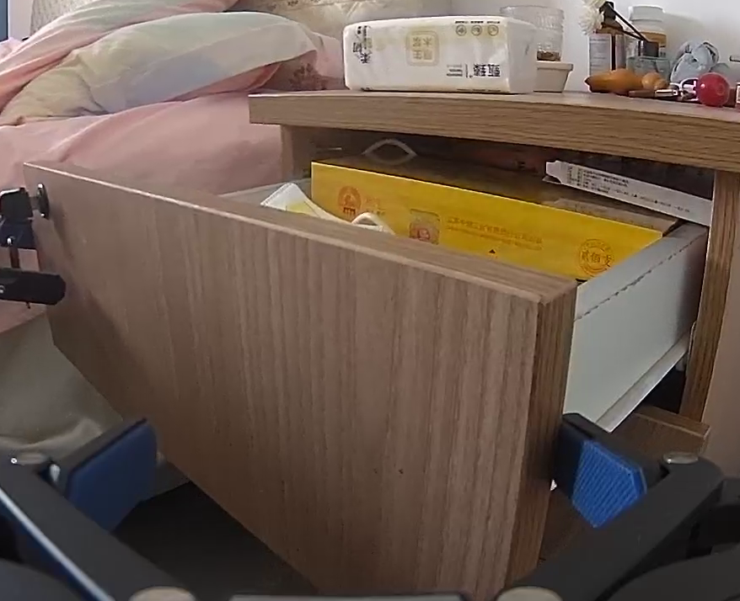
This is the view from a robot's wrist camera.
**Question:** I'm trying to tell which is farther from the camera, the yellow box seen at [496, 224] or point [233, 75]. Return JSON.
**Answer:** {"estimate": "point [233, 75]"}

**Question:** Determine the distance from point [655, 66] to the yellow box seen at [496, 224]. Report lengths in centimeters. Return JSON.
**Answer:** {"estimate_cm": 37.8}

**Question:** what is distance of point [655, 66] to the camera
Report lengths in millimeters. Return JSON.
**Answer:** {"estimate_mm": 587}

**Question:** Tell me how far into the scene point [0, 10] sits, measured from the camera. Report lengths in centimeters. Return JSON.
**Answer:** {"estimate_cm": 248.9}

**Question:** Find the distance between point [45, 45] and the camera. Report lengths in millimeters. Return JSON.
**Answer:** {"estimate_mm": 636}

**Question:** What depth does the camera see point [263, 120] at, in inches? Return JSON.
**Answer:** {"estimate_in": 19.2}

